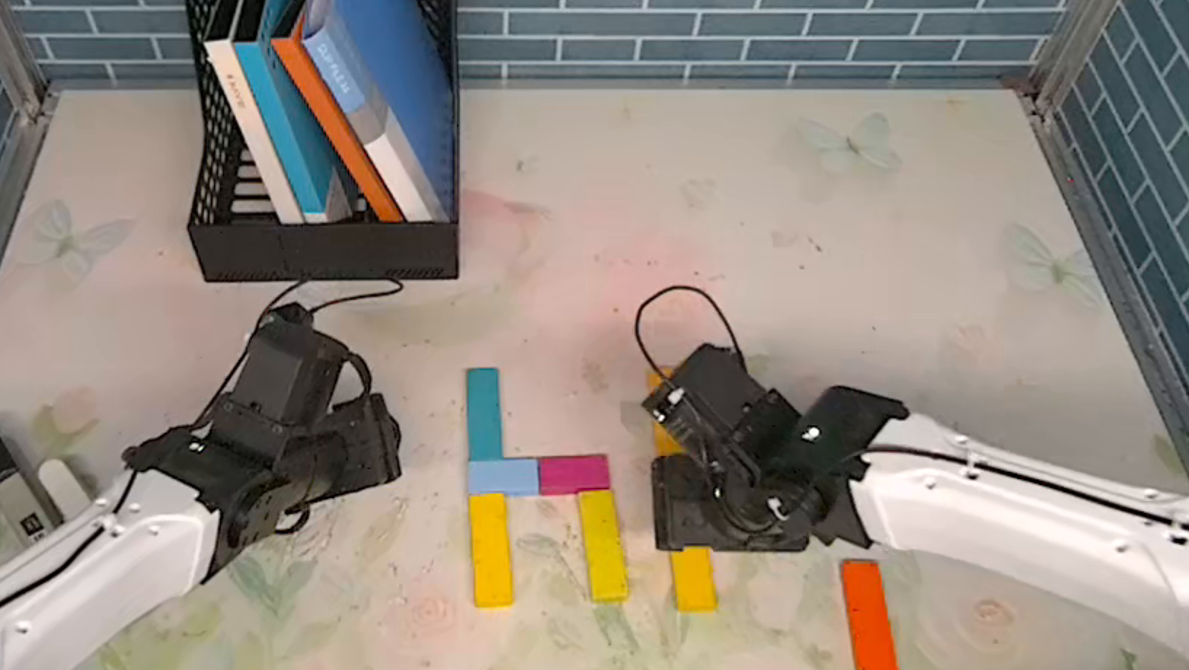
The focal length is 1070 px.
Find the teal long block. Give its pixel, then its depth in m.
(485, 405), 0.981 m
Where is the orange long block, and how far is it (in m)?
(875, 659), 0.838 m
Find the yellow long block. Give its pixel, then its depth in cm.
(491, 532), 89.8 cm
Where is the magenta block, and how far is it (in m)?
(555, 475), 0.919 m
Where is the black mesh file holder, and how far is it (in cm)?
(237, 222), 111.9 cm
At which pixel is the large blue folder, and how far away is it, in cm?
(384, 67), 106.1 cm
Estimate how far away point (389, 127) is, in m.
0.947
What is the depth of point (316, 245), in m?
1.018
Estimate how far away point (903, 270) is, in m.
1.097
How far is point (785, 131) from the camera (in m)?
1.213
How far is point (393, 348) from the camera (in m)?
1.022
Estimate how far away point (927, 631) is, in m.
0.858
